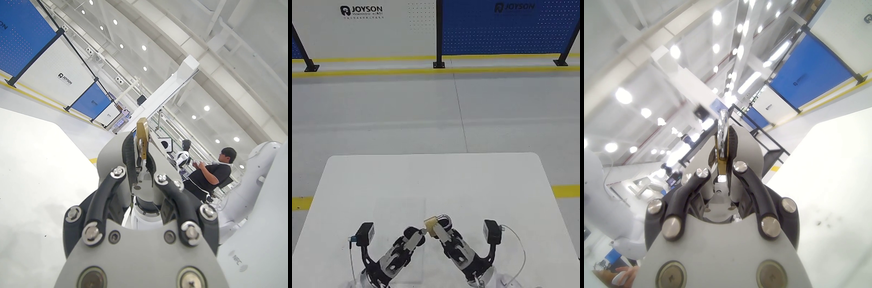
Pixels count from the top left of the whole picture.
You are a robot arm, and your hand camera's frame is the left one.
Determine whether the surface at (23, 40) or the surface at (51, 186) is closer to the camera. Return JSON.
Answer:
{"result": "surface at (51, 186)"}
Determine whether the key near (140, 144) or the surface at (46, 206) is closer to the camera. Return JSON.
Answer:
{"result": "key near (140, 144)"}
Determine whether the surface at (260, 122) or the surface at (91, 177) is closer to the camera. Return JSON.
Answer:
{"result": "surface at (91, 177)"}
